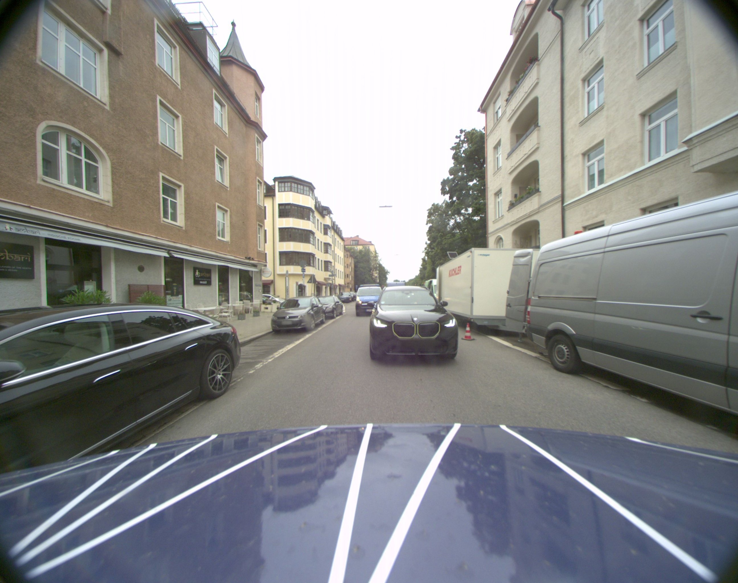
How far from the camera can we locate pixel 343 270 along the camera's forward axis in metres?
65.4

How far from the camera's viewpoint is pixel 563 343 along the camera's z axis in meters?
4.74

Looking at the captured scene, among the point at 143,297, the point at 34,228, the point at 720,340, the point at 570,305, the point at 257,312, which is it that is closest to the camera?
the point at 720,340

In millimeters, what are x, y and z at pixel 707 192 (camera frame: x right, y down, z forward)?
(10142, -3056, 7786)

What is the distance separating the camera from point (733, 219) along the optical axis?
2626mm

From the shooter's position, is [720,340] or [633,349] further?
[633,349]

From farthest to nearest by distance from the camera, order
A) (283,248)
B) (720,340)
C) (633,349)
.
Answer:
1. (283,248)
2. (633,349)
3. (720,340)

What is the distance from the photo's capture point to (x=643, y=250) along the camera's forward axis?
3.43m

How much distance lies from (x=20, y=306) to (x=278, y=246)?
28700 millimetres

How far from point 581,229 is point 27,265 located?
2059 centimetres

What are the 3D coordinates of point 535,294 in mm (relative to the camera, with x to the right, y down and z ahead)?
(3547, 9, 5581)

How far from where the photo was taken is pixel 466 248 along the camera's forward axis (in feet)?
117

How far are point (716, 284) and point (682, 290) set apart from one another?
0.28 meters

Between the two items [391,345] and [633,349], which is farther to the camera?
[391,345]

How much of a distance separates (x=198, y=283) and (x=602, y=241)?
51.7 ft

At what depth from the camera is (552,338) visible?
512cm

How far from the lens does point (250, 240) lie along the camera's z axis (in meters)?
18.7

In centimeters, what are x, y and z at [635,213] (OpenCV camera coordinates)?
(1025, -313, 1002)

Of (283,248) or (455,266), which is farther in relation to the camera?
(283,248)

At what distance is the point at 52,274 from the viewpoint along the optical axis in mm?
7765

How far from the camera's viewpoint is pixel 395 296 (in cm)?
729

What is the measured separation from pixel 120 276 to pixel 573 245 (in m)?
13.8

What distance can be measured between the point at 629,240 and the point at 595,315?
117 cm
